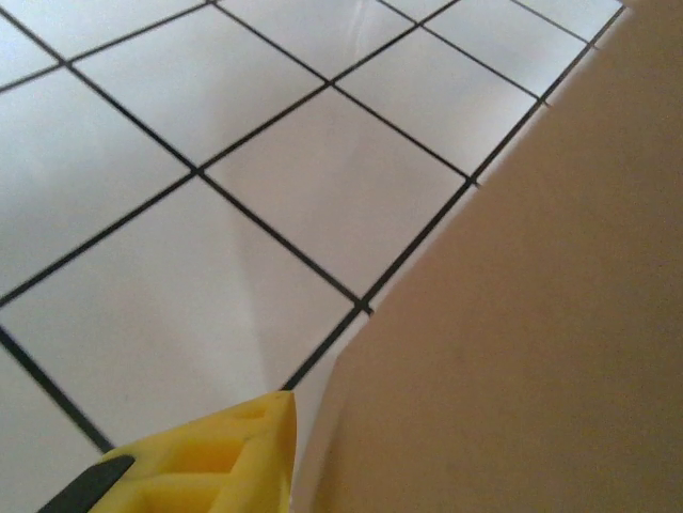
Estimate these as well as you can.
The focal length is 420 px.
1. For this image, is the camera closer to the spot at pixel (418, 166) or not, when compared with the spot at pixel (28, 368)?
no
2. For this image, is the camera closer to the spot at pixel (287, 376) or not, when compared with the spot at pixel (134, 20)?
yes
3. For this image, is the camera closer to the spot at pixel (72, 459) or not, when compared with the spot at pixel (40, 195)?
yes
